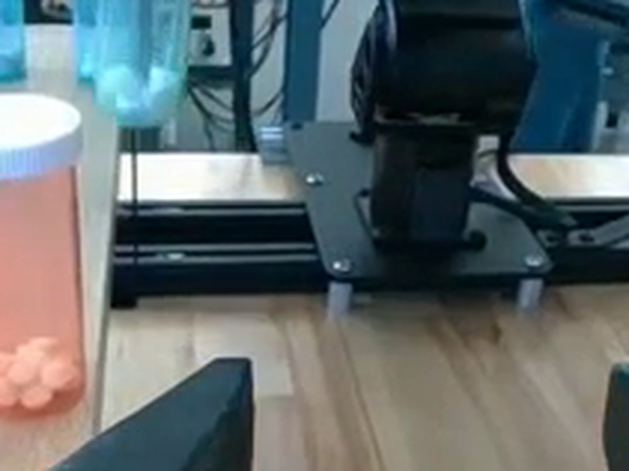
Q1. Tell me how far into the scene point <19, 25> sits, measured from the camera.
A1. Approx. 37.4 cm

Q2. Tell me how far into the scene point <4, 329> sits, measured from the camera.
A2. Approx. 19.2 cm

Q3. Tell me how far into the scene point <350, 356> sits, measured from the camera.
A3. Approx. 47.6 cm

